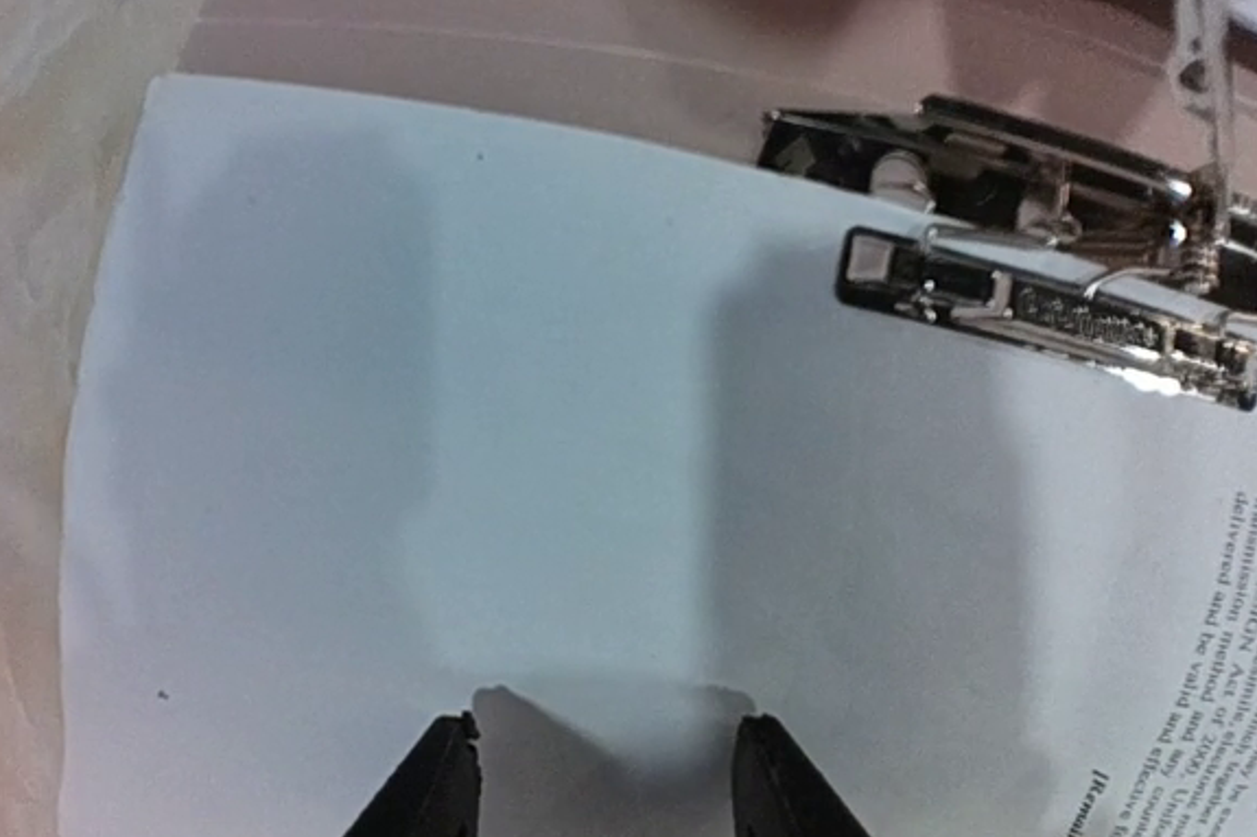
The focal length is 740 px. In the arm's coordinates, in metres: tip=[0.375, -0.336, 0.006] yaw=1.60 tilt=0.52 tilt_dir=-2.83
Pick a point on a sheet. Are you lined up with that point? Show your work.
Sheet: pixel (490, 414)
Going straight down, the gripper lands at: (612, 739)
Offset right in the image: about -0.018 m
Offset up in the image: about 0.047 m
Image right, in the arm's axes = (cos(yaw), sin(yaw)) = (cos(1.60), sin(1.60)) = (-0.029, 1.000)
Image up, in the arm's axes = (-sin(yaw), cos(yaw)) = (-1.000, -0.029)
Move = offset right * image right + offset up * image up = -0.018 * (-0.029, 1.000) + 0.047 * (-1.000, -0.029) = (-0.046, -0.019) m
Goal = tip + move = (0.375, -0.336) + (-0.046, -0.019) = (0.329, -0.355) m
Distance to move = sqrt((-0.046)^2 + (-0.019)^2) = 0.050 m
Lined up (within 0.02 m)? 0.050 >= 0.02, so no
